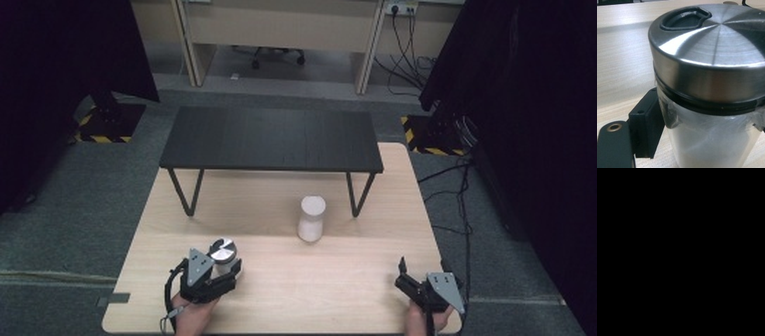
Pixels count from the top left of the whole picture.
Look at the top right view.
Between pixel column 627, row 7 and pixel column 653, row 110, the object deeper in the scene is pixel column 627, row 7.
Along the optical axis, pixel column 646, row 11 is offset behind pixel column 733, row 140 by 40.7 cm.
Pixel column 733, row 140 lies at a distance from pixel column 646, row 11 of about 49.0 cm.
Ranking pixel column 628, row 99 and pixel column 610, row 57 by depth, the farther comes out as pixel column 610, row 57.
